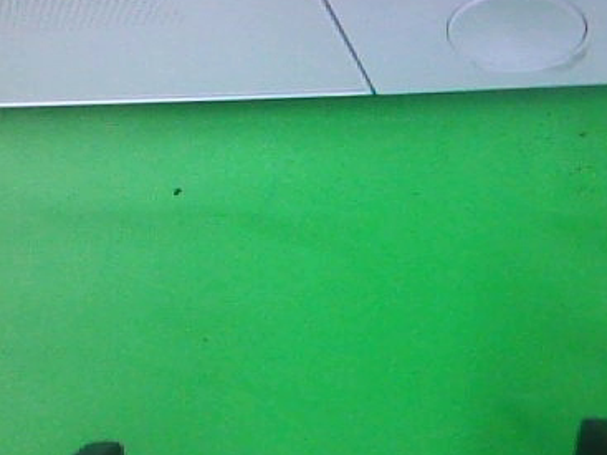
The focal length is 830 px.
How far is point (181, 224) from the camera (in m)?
0.263
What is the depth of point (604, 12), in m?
0.176
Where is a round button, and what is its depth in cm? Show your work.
Pixel: (516, 33)
Edges: (447, 33), (587, 33)
Span in pixels = 587 − 447 = 140 px
Real span ≈ 3.1 cm
Distance = focal length × real span ÷ span in pixels = 830 × 3.1 ÷ 140 = 18.4 cm
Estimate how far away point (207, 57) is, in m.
0.217
